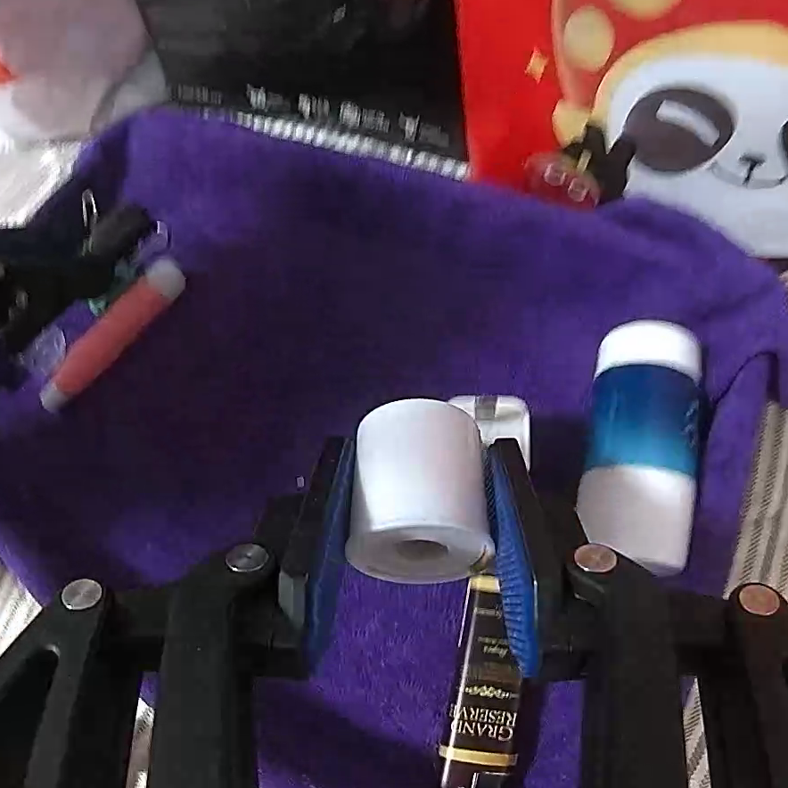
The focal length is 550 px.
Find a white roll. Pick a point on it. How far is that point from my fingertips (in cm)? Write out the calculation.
Where the fingertips would meet: pixel (425, 464), depth: about 12.9 cm
White roll: pixel (416, 511), depth: about 9.5 cm
Forward = object depth - fingertip depth = 9.5 - 12.9 = -3.4 cm
Right of the fingertips: about -0.2 cm
Down from the fingertips: about -0.1 cm
Distance = sqrt(forward^2 + right^2 + down^2) = sqrt((-3.4)^2 + (-0.2)^2 + (-0.1)^2) = 3.4 cm
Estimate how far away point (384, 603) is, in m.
0.156
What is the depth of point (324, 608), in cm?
7.1
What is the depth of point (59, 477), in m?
0.187
